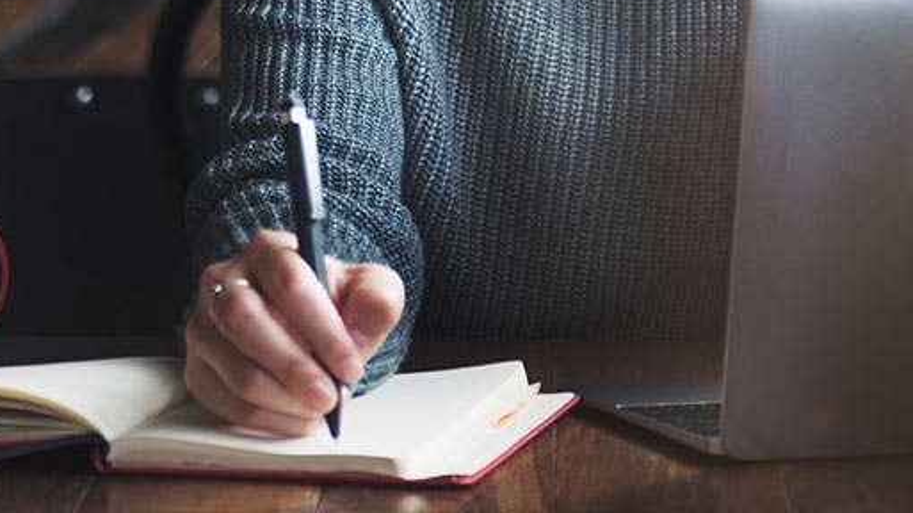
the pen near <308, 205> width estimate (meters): 0.01
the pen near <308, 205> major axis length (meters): 0.14
